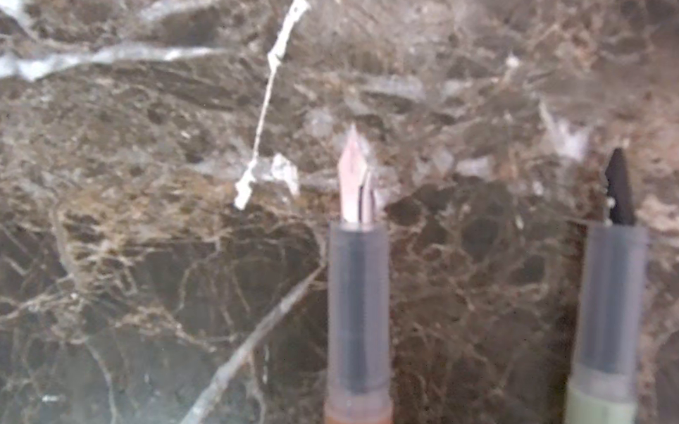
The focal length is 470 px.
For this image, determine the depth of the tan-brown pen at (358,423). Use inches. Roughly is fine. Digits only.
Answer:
3
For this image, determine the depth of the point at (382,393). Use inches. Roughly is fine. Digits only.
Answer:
3
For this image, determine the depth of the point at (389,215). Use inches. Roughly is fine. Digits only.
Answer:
4
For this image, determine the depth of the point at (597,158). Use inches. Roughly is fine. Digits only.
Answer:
4
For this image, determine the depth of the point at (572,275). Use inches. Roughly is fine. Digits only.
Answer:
4
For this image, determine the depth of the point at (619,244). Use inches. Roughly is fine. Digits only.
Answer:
4
